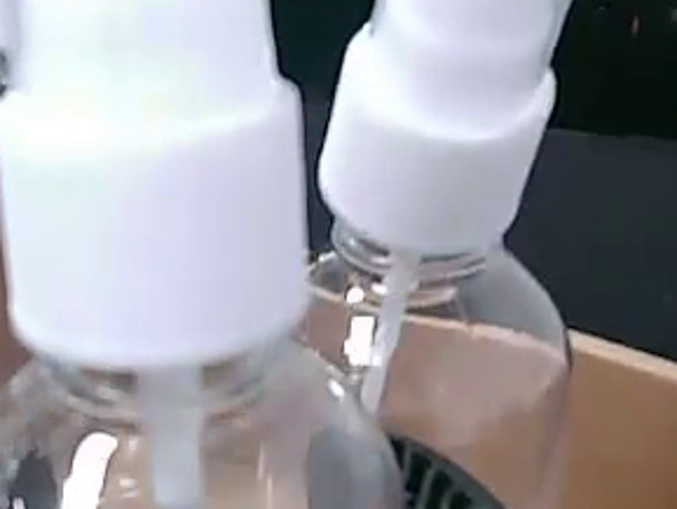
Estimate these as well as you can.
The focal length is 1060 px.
**Give the depth of the surface at [563, 188] relative to the camera. Answer in millimeters.**
332

**Could you estimate how far the surface at [628, 268] is from the camera? Answer in millimeters.**
297

**Camera distance of the surface at [617, 369]? Answer in millimeters.**
197

**Depth of the surface at [598, 97] from the viewer? Answer in millimeters.**
1727

**What's the length of the vector from the surface at [668, 52] to the surface at [628, 268]? Answer in millimeters.**
1469

**Please identify which of the surface at [610, 324] and the surface at [631, 385] is nearest the camera.**
surface at [631, 385]

